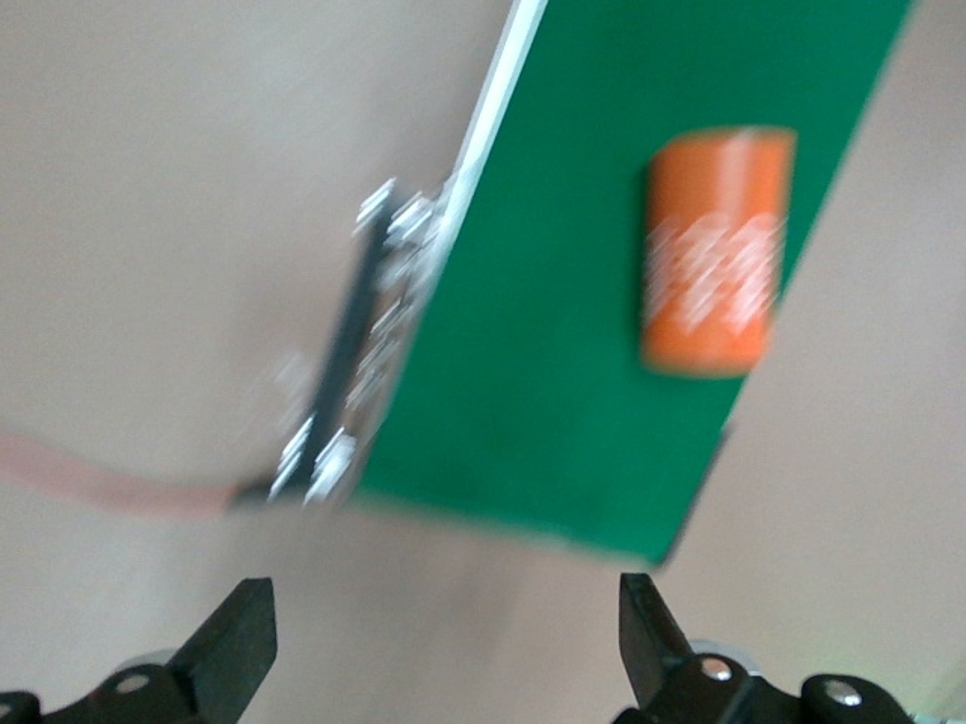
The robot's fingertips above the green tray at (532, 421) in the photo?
Nope.

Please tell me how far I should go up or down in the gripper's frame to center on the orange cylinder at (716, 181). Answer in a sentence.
In the gripper frame, the vertical correction needed to align with the orange cylinder at (716, 181) is 12.5 cm up.

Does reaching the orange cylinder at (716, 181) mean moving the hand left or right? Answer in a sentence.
To line up with the orange cylinder at (716, 181), the gripper must shift right.

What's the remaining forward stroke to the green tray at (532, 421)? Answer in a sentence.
Only counting the approach direction, the green tray at (532, 421) is forward of the fingertip plane by 8.1 cm.

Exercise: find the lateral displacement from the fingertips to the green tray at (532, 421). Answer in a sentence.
For the fingers to line up with the green tray at (532, 421), the hand should shift 2.8 cm right.

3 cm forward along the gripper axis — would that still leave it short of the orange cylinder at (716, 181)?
yep

